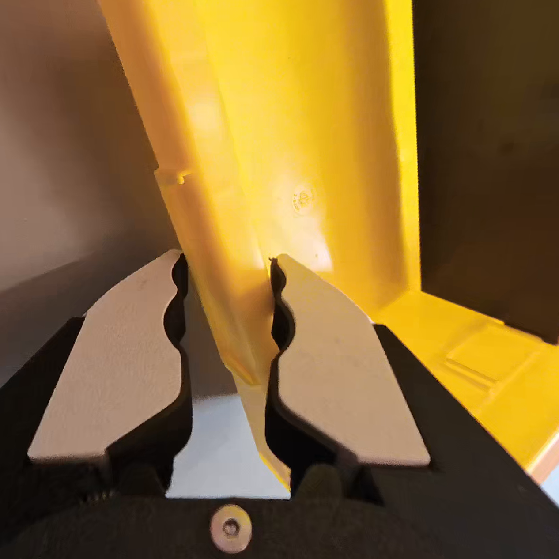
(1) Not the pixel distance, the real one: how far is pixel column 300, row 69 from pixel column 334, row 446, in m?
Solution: approximately 0.146 metres
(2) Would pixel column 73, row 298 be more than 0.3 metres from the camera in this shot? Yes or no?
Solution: no
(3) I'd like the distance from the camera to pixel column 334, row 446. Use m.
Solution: approximately 0.066 metres
